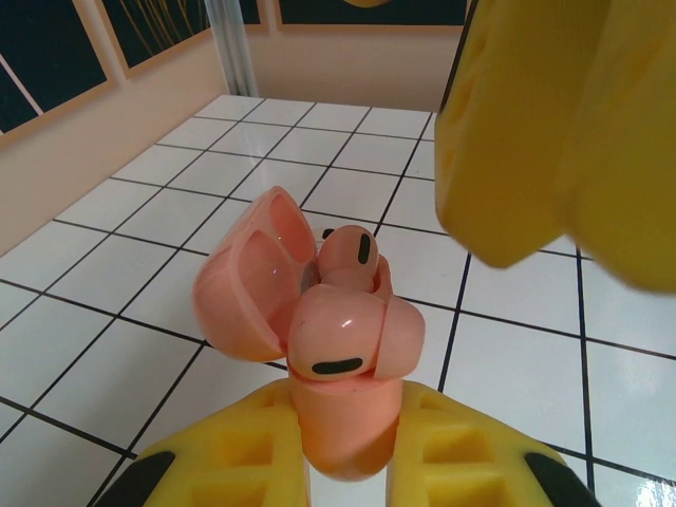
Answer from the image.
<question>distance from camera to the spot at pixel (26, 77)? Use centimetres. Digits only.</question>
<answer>46.8</answer>
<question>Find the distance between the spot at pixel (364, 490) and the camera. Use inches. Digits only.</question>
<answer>10.5</answer>
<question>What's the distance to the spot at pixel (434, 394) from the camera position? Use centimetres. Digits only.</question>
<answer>8.0</answer>
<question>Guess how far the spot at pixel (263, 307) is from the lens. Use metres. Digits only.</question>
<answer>0.069</answer>
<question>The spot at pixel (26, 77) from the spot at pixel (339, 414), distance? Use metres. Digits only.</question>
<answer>0.578</answer>
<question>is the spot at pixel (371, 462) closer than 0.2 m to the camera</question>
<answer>yes</answer>
